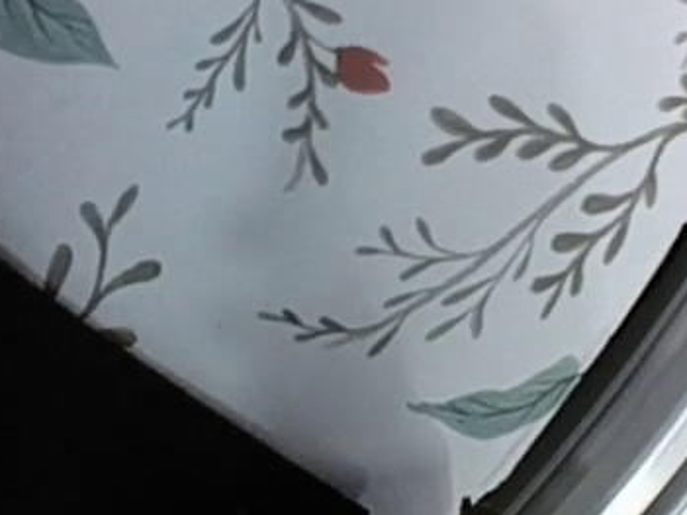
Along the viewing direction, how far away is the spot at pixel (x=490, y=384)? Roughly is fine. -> around 10 cm
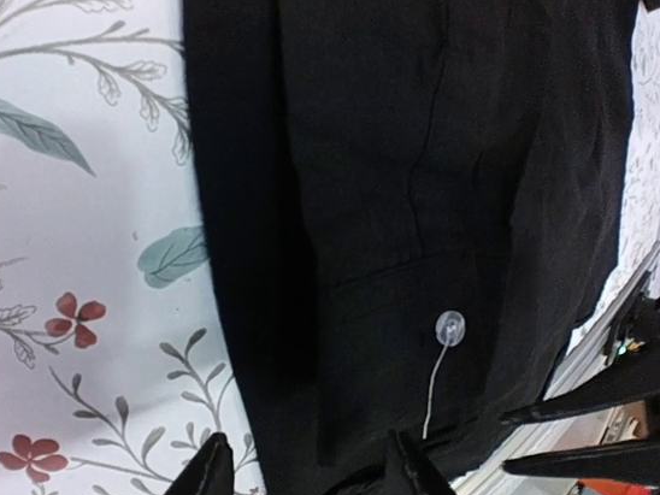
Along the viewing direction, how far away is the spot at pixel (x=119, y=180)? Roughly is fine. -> around 8 cm
